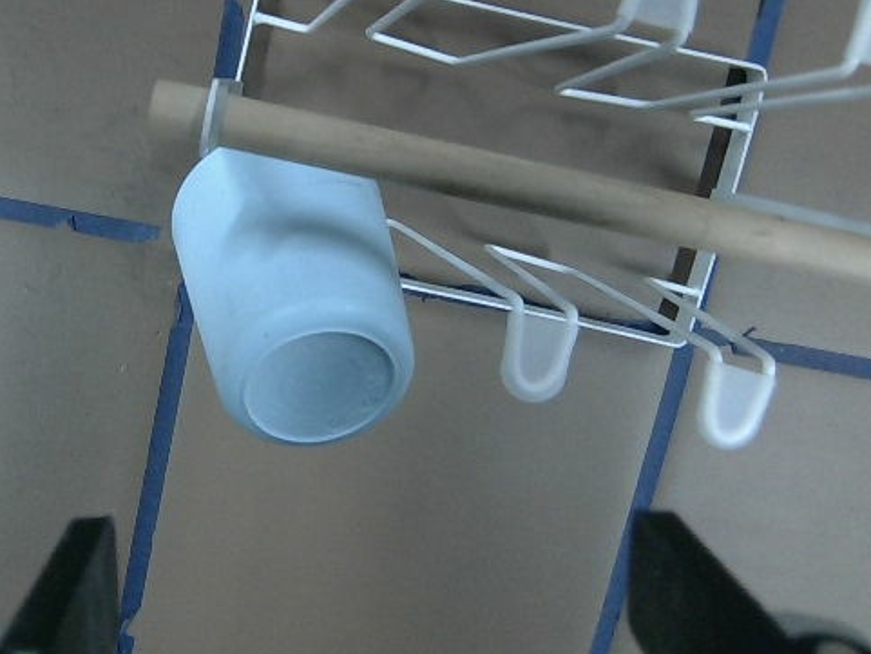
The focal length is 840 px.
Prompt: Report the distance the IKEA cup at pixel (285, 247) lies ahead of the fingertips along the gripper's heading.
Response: 86 mm

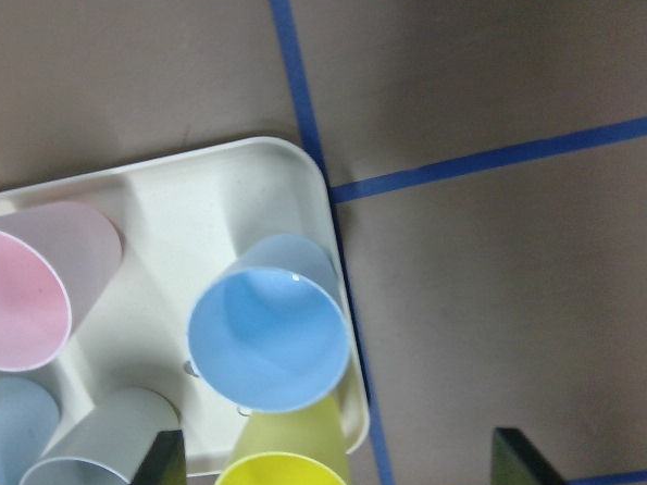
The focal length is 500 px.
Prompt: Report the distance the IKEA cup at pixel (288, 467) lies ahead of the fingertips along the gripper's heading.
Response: 155 mm

